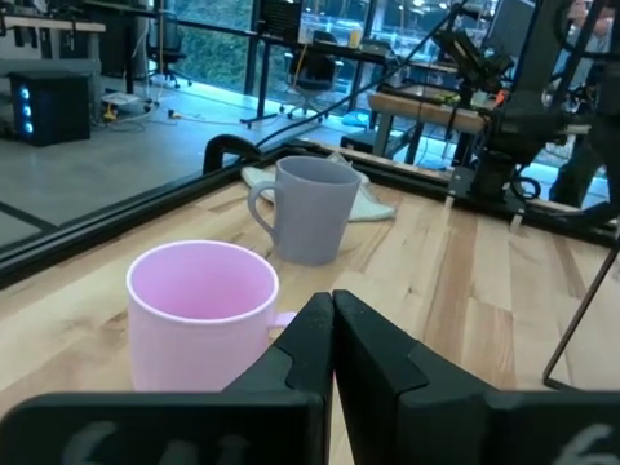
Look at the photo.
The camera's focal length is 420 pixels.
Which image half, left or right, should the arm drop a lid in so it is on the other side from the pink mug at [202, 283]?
right
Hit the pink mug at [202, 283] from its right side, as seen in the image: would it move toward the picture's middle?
no
